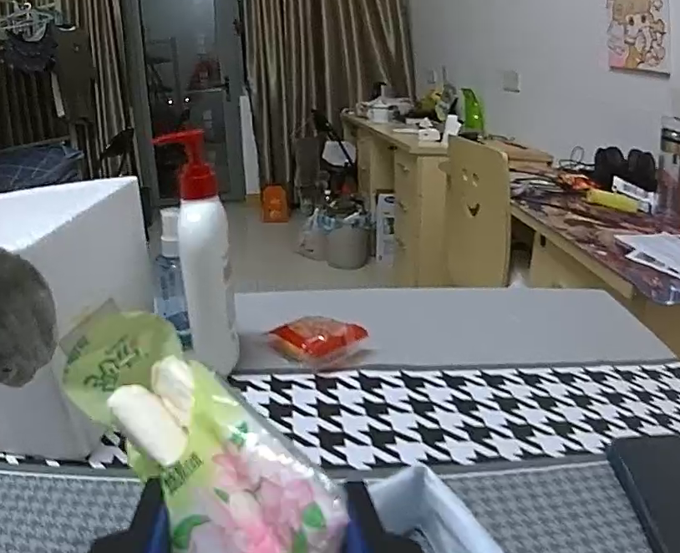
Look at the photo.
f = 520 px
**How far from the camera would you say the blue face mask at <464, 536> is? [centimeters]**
about 21.9 cm

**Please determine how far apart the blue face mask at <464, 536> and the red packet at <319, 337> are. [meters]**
about 0.234 m

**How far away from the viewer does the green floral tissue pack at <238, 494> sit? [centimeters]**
about 10.6 cm

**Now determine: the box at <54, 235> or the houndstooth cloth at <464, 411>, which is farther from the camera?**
the houndstooth cloth

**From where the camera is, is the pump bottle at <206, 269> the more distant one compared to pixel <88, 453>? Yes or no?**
yes

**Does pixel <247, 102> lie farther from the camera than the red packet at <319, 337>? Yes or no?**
yes

